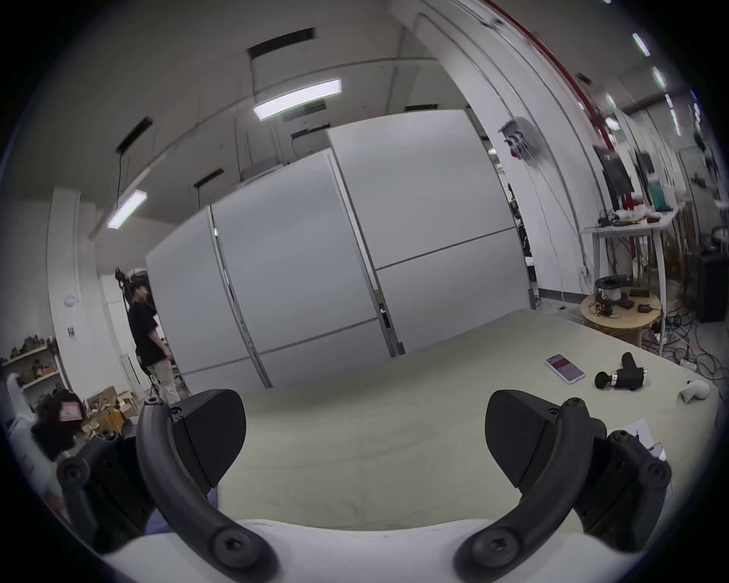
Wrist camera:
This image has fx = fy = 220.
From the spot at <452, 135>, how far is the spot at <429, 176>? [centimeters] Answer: 42.9cm.
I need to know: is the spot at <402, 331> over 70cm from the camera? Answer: Yep.
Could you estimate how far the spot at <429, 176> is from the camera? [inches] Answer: 50.9in.
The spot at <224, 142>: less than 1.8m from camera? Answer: Nope.
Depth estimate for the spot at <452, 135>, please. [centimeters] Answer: 124.0cm.
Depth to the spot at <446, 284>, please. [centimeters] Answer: 139.4cm.
